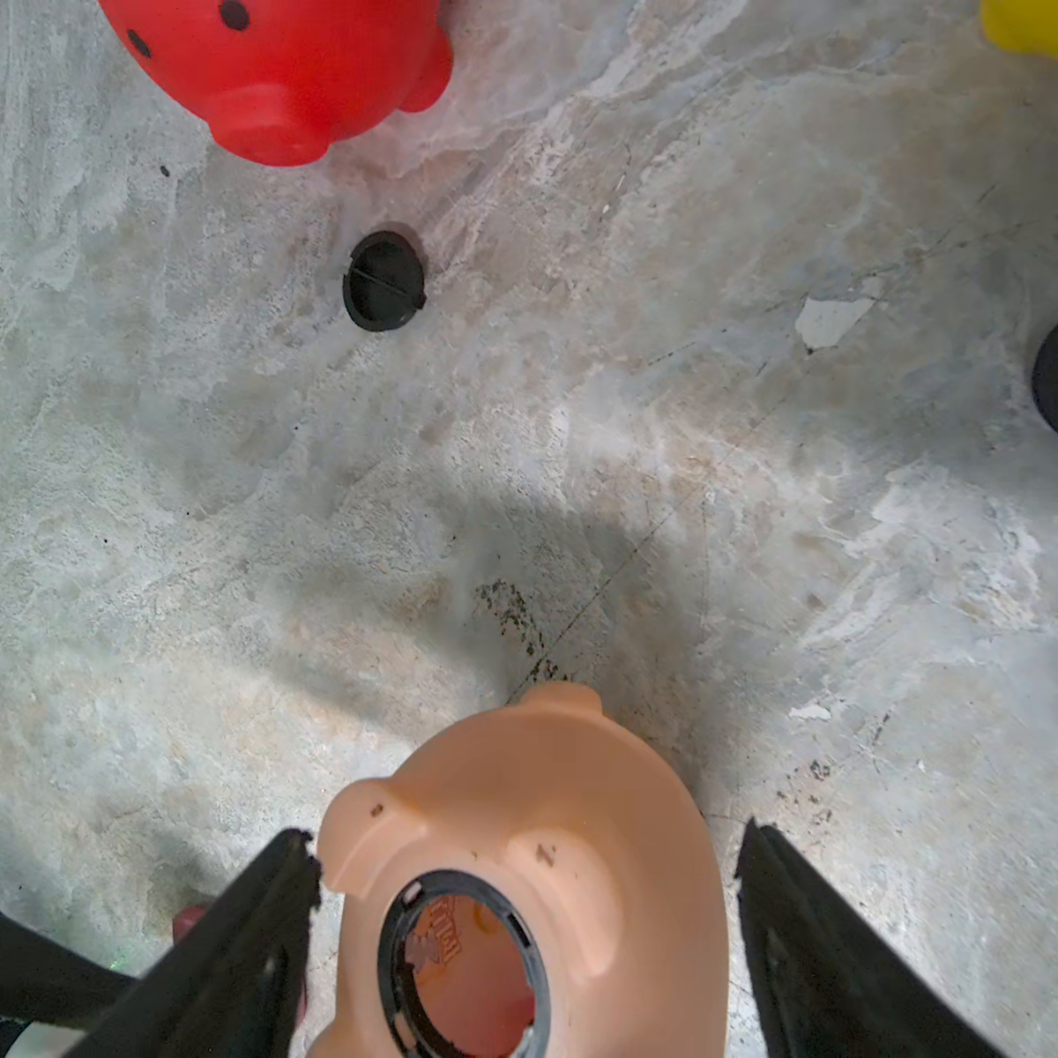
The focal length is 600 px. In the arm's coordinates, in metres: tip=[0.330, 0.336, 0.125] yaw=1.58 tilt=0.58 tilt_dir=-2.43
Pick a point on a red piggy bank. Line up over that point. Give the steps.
Red piggy bank: at (294, 75)
Where the gripper would land: (609, 725)
Gap right in the image ≈ -0.092 m
Gap up in the image ≈ 0.170 m
Image right, in the arm's axes = (cos(yaw), sin(yaw)) = (cos(1.58), sin(1.58)) = (-0.009, 1.000)
Image up, in the arm's axes = (-sin(yaw), cos(yaw)) = (-1.000, -0.009)
Move = gap right × image right + gap up × image up = -0.092 × (-0.009, 1.000) + 0.170 × (-1.000, -0.009) = (-0.169, -0.094) m
New position = tip + move = (0.330, 0.336) + (-0.169, -0.094) = (0.161, 0.242) m
Length of the move = √((-0.169)² + (-0.094)²) = 0.193 m
Lined up already (within 0.02 m)? 0.193 ≥ 0.02, so no
